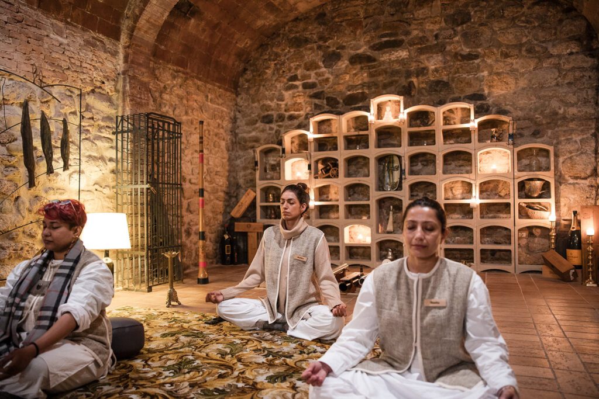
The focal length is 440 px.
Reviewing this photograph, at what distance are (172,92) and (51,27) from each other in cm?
173

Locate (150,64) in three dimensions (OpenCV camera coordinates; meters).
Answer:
(-1.89, -1.71, 5.56)

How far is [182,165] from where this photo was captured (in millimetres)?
6090

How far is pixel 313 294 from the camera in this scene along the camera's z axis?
118 inches

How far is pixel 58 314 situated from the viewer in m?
1.85

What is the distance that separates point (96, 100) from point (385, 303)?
4.50 m

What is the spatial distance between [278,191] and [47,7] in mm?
3854

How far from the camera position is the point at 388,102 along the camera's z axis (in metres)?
6.39

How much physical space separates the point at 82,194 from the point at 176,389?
335cm

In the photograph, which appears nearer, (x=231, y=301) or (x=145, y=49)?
(x=231, y=301)

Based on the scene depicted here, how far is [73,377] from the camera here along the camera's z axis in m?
1.99

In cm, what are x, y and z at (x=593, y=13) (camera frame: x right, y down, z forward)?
(351, -222, 524)

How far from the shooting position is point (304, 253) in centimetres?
294

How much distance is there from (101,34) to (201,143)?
1662mm

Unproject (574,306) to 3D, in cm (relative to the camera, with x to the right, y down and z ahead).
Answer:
(235, 92, 377)

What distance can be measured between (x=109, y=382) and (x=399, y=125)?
16.2ft

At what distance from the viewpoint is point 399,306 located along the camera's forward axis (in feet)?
5.03

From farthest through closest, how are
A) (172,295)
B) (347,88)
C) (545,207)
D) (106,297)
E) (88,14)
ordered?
1. (347,88)
2. (545,207)
3. (88,14)
4. (172,295)
5. (106,297)

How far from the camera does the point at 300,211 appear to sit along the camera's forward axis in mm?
2932

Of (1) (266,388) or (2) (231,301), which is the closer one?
(1) (266,388)

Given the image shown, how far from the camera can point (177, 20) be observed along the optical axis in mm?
5746

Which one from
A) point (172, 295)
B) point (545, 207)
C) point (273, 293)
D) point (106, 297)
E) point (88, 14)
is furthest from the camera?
point (545, 207)

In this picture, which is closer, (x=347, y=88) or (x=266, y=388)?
(x=266, y=388)
